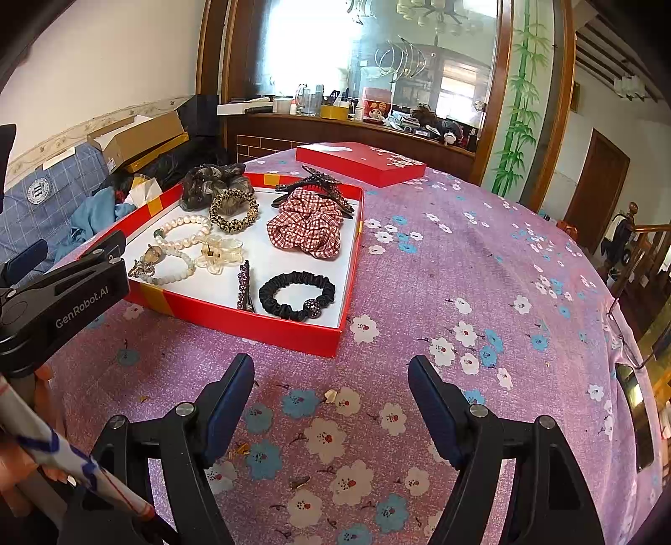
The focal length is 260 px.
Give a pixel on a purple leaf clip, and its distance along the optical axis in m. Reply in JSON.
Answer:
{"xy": [244, 285], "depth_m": 0.192}

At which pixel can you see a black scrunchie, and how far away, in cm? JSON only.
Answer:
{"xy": [298, 296], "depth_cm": 20.2}

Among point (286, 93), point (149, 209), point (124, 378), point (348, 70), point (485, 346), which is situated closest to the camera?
point (124, 378)

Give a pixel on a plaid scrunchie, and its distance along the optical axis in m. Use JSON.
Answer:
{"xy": [308, 229], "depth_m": 0.236}

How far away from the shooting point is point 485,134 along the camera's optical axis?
640mm

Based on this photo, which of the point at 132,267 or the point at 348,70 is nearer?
the point at 132,267

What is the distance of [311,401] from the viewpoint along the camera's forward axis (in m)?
0.14

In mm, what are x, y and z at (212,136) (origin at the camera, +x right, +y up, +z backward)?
(-629, 810, -1085)

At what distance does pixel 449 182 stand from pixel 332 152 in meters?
0.32

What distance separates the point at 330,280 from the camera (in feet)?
0.73

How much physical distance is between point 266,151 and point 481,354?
117.0cm

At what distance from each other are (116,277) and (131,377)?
3.21 inches

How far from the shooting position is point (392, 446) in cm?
12.4

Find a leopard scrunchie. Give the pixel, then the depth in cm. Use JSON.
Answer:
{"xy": [233, 212], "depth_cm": 28.5}

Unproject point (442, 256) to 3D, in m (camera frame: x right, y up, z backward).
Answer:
(0.136, 0.040, -0.292)

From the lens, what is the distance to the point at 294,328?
151 mm

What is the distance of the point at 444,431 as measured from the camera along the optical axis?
70mm

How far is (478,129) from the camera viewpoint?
67.6 cm

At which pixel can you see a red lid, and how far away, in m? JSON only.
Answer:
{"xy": [361, 162], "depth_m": 0.464}

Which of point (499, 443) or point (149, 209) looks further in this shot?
point (149, 209)

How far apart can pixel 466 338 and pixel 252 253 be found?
0.21 meters

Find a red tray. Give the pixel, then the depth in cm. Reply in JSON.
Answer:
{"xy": [294, 329], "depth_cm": 15.1}

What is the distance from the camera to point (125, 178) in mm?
731
